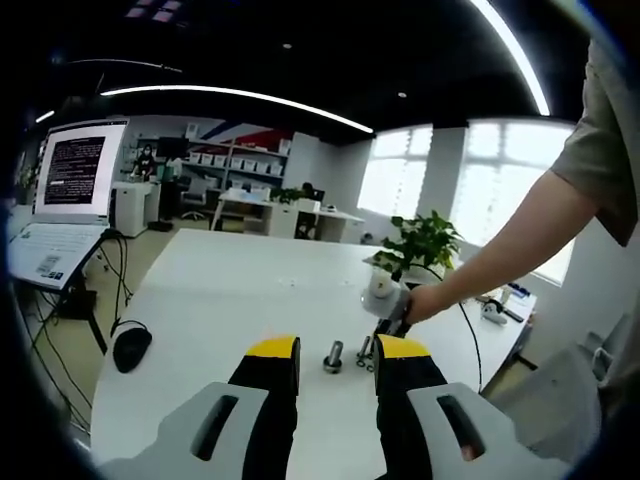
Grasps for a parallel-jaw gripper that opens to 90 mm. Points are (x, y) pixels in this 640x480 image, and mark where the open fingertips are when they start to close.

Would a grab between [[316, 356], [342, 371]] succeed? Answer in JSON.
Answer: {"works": false, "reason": "misses"}

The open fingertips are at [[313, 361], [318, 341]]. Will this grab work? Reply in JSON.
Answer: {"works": false, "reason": "misses"}

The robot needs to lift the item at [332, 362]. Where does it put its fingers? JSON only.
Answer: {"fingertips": [[319, 352], [350, 359]]}

